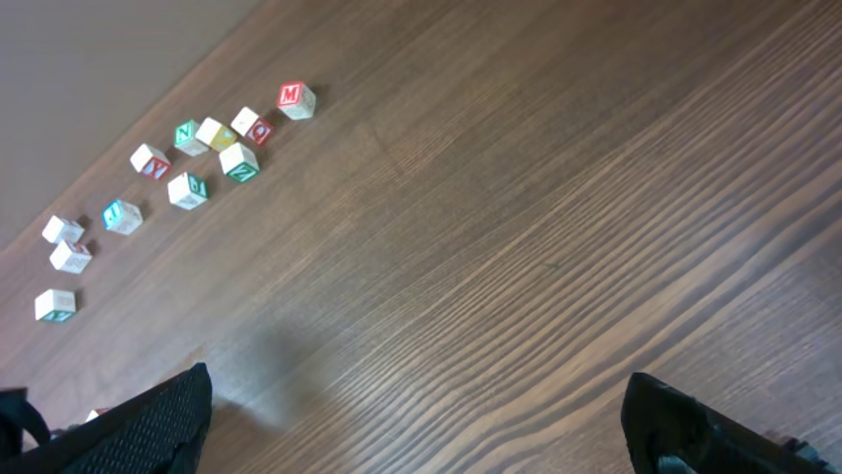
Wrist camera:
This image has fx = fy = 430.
(1) Numbering the items starting from the image's right edge, which gets number 1, the pale wooden cube located at (62, 229) or the numbered block located at (296, 98)?
Solution: the numbered block
(2) If the pale wooden cube located at (62, 229) were pushed sideways until it fit snugly against the numbered block located at (296, 98), which way would it travel in the photo, left or right?
Solution: right
